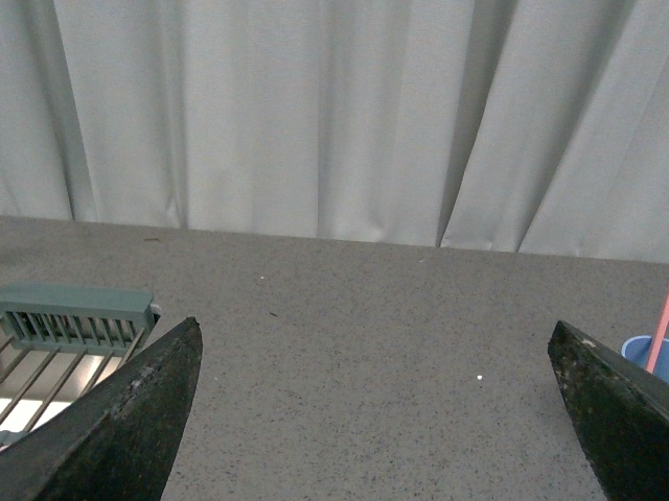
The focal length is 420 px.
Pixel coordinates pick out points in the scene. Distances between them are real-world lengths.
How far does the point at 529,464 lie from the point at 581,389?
1.132ft

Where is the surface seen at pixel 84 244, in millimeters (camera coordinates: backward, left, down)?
(-611, 368, -18)

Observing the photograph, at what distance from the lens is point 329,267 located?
0.598 meters

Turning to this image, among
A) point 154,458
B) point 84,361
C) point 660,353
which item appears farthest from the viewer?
point 84,361

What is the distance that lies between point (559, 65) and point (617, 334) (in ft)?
1.127

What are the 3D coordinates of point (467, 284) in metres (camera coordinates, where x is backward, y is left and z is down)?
(-0.586, -0.188, 0.039)

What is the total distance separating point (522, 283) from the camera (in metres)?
0.595

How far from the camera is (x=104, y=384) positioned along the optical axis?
74mm

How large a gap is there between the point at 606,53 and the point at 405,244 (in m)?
0.353

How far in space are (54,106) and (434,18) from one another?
1.711ft

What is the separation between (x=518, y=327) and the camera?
0.518 meters

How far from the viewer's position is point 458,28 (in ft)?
1.588

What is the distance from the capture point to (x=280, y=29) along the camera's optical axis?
1.634 ft

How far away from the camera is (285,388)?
418 mm

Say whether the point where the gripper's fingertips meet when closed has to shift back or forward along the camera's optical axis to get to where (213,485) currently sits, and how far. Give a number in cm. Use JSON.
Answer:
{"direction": "forward", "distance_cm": 23.4}

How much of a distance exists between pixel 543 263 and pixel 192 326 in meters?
0.654

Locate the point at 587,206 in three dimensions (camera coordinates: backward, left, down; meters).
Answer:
(-0.601, -0.369, -0.074)

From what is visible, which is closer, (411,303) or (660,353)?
(660,353)

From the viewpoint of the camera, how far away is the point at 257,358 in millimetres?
449

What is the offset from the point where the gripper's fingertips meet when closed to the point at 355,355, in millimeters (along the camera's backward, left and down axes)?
(-360, -15, 88)

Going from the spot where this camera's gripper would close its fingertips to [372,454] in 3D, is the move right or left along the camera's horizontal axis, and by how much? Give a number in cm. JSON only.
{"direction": "right", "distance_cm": 2.5}

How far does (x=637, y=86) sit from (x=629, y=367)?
578 millimetres

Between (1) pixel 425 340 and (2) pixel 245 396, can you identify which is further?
(1) pixel 425 340

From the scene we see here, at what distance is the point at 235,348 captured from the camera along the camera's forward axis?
18.12 inches

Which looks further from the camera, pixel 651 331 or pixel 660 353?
pixel 651 331

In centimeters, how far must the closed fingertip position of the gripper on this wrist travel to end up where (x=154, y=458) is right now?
5.2

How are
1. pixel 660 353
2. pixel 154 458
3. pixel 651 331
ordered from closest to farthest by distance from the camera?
pixel 154 458 < pixel 660 353 < pixel 651 331
